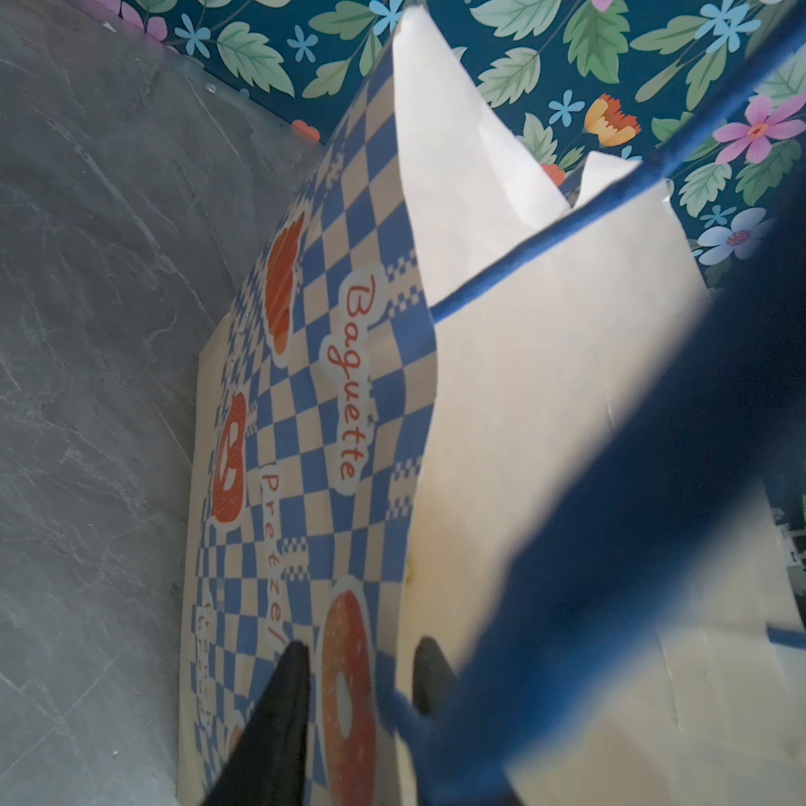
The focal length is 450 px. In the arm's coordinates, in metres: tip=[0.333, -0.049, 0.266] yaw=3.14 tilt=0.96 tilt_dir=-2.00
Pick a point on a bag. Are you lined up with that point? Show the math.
Bag: at (392, 446)
Where the gripper would land if it went straight down: (251, 641)
Offset right in the picture: about -0.001 m
Offset up in the picture: about 0.041 m
Picture right, in the arm's axes = (cos(yaw), sin(yaw)) = (cos(3.14), sin(3.14)) = (-1.000, 0.002)
Picture up, in the arm's axes = (-sin(yaw), cos(yaw)) = (-0.002, -1.000)
Move = offset right * picture right + offset up * picture up = -0.001 * (-1.000, 0.002) + 0.041 * (-0.002, -1.000) = (0.001, -0.041) m
Goal = tip + move = (0.333, -0.049) + (0.001, -0.041) = (0.334, -0.090) m
Length of the move = sqrt(0.001^2 + (-0.041)^2) = 0.041 m
Lined up (within 0.02 m)? 0.041 >= 0.02, so no
